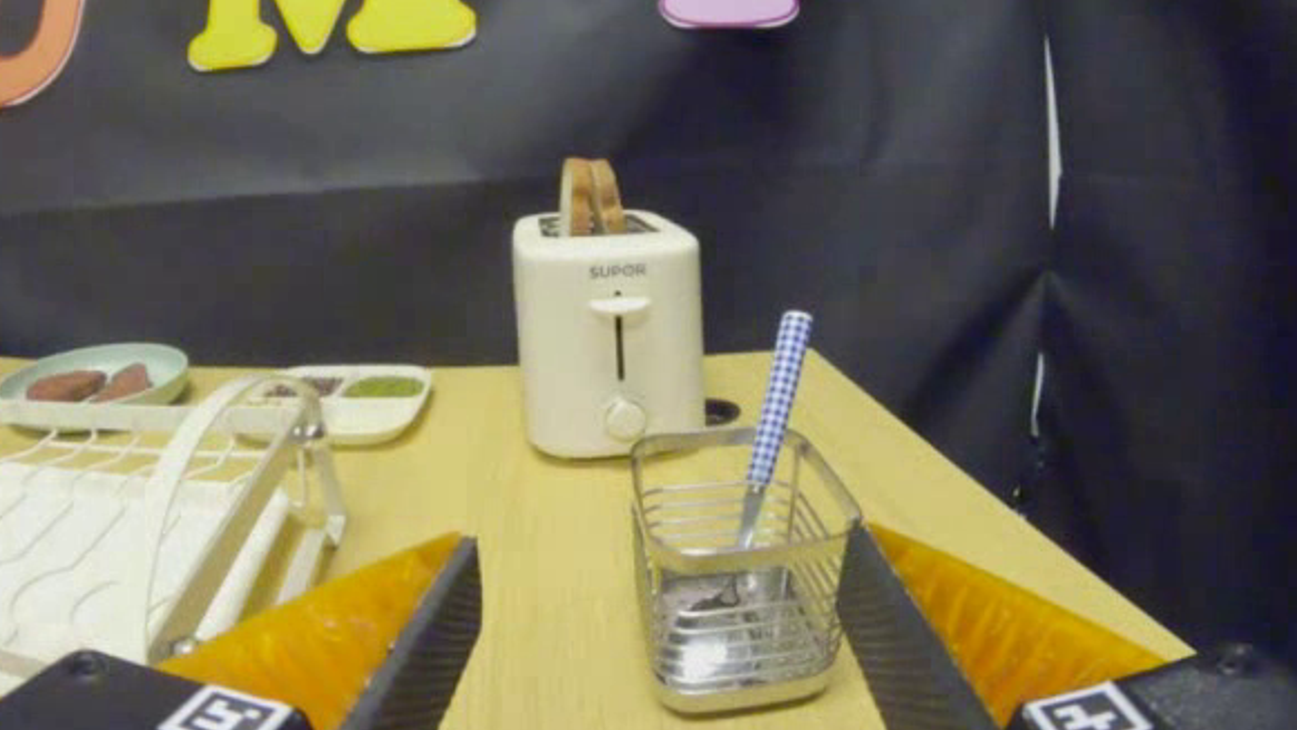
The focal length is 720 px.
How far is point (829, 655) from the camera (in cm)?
22.1
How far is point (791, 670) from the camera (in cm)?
21.8
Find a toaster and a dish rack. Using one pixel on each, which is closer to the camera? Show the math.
Toaster: at (610, 289), depth ≈ 44.1 cm
Dish rack: at (123, 523), depth ≈ 30.5 cm
Comparison: 30.5 < 44.1
Closer: dish rack
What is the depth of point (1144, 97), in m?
0.649
